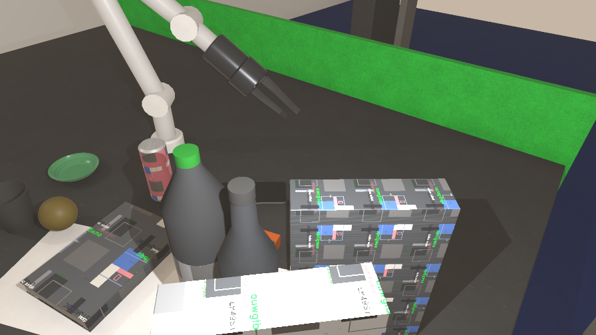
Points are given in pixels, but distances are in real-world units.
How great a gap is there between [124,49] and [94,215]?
0.355m

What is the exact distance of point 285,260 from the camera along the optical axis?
2.416 ft

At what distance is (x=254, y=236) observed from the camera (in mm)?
468

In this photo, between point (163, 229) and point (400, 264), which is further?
point (163, 229)

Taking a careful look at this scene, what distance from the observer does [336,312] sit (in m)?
0.320

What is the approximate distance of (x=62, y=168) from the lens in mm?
935

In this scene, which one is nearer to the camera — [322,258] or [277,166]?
[322,258]

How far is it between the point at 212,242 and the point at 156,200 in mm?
391

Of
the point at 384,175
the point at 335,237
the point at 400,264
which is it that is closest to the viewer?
the point at 335,237

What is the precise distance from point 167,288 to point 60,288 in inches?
16.86

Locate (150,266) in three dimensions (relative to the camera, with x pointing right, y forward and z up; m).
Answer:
(-0.260, 0.705, -0.175)

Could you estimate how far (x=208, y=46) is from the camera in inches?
35.14

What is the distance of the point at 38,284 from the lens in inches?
25.82

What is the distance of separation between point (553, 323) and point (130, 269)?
1457mm

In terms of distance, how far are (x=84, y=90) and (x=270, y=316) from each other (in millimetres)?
1212

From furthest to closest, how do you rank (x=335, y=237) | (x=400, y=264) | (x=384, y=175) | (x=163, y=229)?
1. (x=384, y=175)
2. (x=163, y=229)
3. (x=400, y=264)
4. (x=335, y=237)

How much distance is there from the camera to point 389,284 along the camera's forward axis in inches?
21.16

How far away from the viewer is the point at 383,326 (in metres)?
0.331

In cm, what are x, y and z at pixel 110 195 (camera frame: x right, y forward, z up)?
(-41.0, 87.2, -6.2)

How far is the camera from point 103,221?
2.531 feet

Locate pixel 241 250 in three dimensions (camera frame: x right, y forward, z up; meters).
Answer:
(-0.066, 0.467, -0.097)

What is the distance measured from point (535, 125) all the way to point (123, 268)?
0.967 meters
